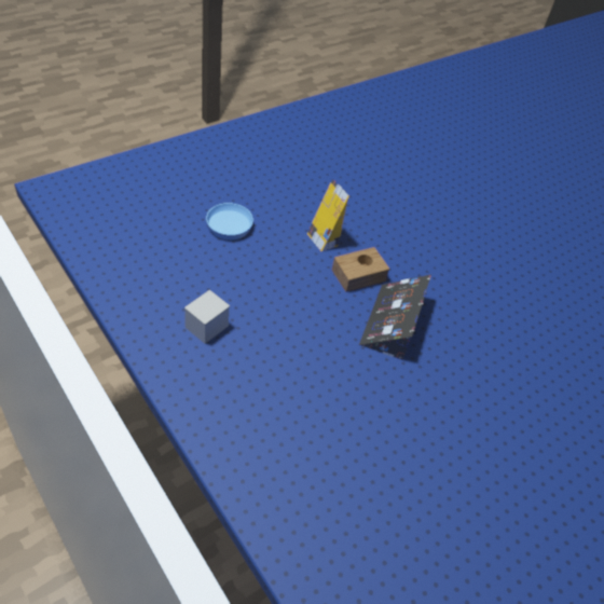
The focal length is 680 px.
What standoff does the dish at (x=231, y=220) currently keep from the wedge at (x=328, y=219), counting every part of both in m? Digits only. 0.093
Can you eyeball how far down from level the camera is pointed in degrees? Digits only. 49
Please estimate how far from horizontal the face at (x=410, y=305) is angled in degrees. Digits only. 40
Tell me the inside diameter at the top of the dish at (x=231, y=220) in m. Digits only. 0.073
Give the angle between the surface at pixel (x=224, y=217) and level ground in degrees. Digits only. 1
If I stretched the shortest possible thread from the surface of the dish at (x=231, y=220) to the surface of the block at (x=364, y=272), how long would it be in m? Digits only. 0.149
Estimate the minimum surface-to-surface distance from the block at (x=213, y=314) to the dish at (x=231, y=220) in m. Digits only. 0.147
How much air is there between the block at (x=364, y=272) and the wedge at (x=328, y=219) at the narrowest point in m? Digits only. 0.042
